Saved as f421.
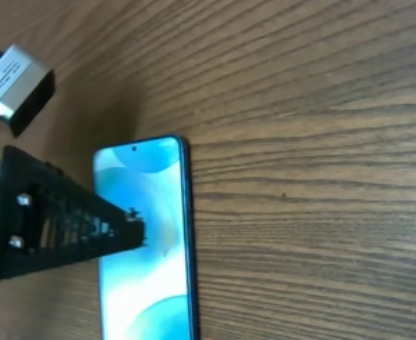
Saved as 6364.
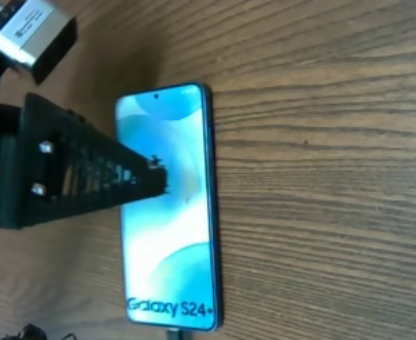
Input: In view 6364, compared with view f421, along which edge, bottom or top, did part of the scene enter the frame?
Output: bottom
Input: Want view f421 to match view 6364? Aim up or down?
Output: down
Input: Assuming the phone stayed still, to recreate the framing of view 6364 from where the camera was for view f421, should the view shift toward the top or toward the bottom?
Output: toward the bottom
